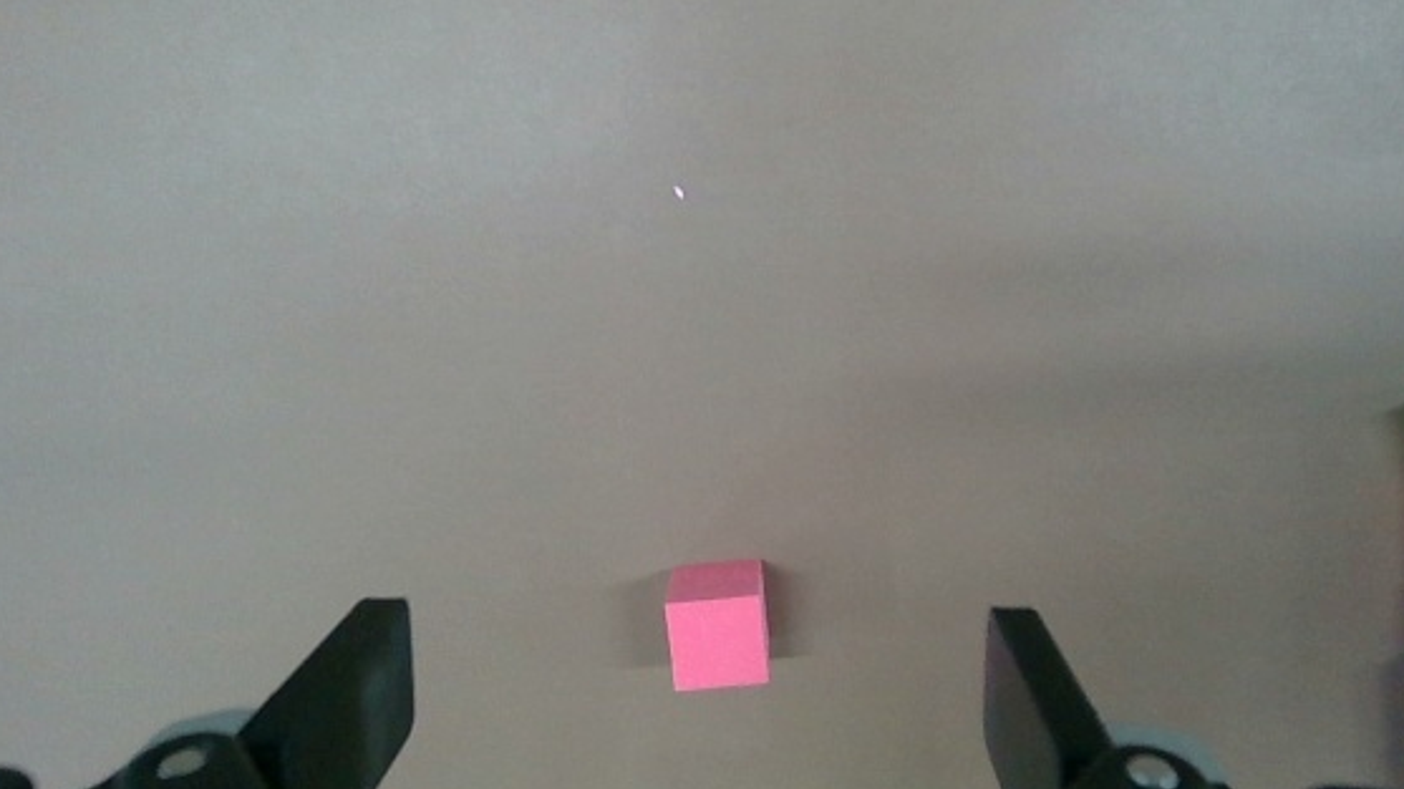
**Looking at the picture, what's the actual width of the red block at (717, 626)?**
6 cm

